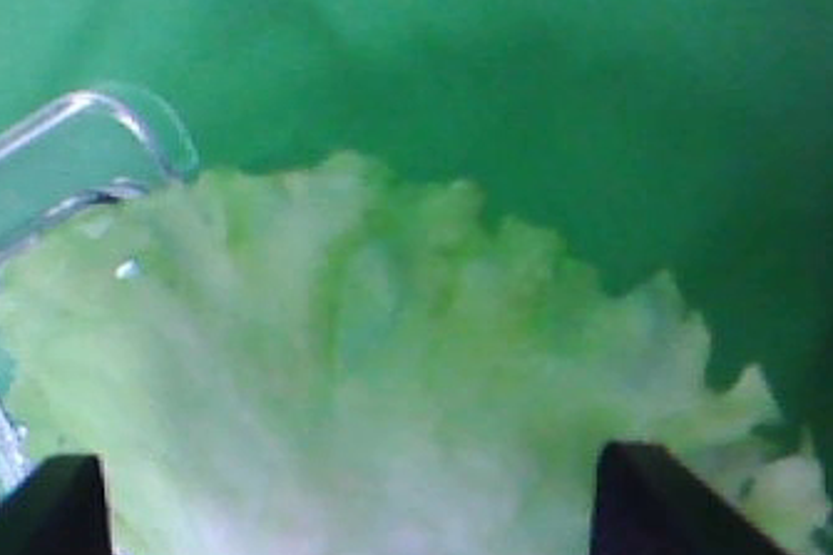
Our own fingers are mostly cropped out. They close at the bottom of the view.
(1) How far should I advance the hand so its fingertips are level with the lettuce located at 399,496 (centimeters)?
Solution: 0.8 cm
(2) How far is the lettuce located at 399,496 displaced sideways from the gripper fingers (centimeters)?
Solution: 0.6 cm to the right
